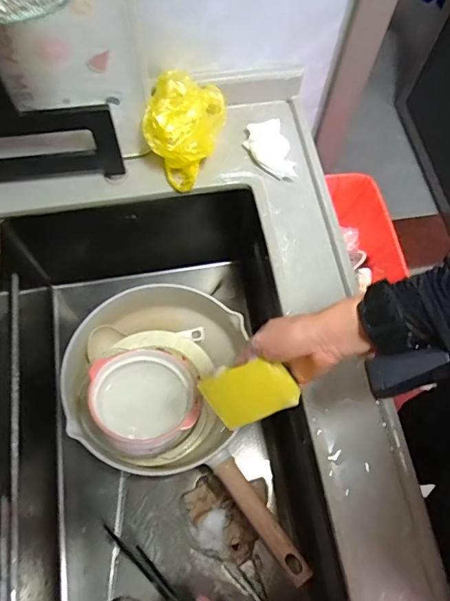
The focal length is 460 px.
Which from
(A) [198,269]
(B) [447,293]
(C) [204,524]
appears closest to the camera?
(B) [447,293]

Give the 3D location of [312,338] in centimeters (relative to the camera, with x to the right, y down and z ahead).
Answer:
(8.5, 3.6, 44.3)

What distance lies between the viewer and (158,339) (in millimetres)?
757

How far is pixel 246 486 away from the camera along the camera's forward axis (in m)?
0.623

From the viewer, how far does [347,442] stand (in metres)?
0.528

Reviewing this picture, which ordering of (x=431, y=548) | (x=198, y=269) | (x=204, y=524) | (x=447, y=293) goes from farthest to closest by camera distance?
(x=198, y=269) > (x=204, y=524) > (x=431, y=548) > (x=447, y=293)

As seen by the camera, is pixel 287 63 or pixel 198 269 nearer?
pixel 287 63

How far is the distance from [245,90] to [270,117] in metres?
0.054

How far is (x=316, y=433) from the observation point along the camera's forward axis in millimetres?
542

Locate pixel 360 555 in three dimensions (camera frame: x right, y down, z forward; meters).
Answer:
(0.142, 0.267, 0.479)

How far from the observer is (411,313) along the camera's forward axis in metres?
0.392

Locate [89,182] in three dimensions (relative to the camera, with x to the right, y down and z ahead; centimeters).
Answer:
(-19.2, -16.7, 64.8)

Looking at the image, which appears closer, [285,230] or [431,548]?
[431,548]

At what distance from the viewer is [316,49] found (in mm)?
657

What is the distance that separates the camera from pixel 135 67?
22.03 inches

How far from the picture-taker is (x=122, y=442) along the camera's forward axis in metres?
0.620

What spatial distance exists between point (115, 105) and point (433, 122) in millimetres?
1471

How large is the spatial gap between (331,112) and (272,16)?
1.125 meters

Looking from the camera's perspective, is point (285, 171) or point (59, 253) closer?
point (285, 171)

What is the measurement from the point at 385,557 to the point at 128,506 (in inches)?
15.04

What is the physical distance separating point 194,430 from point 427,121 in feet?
5.273

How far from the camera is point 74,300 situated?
0.830m

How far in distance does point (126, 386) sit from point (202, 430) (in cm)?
12.9
